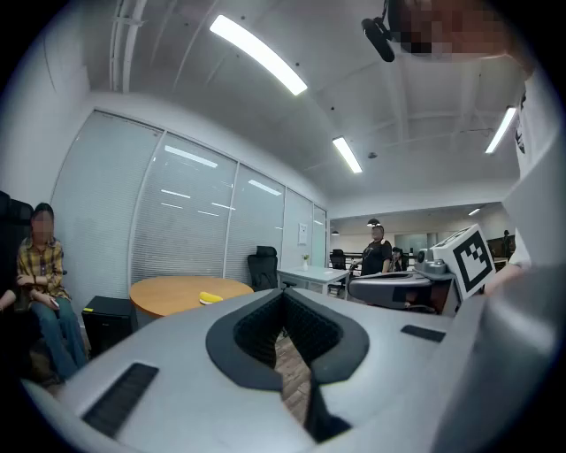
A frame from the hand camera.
The front-to-back separation from the corn cob at 210,299 back to the spot at 235,231 is one hundred seven centimetres.
The spot at 223,195 has a depth from the camera of one hundred sixty-nine centimetres.
Measured from the camera, the spot at 303,201 is three hundred thirteen centimetres away.
